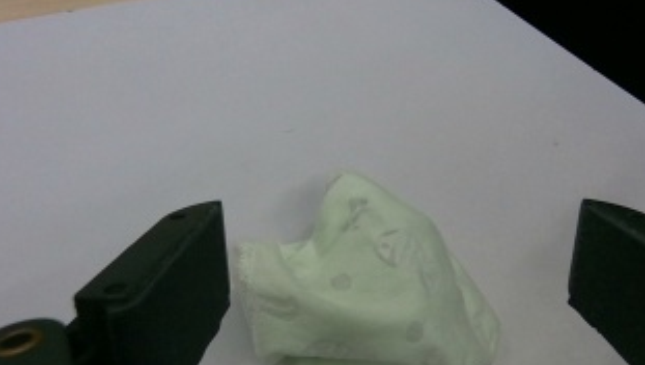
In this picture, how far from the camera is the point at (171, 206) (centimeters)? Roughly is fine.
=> about 24 cm
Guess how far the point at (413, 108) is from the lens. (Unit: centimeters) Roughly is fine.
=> about 34 cm
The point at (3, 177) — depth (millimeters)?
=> about 236 mm
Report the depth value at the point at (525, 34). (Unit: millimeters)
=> about 465 mm
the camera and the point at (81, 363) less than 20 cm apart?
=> yes
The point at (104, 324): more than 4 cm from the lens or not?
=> yes
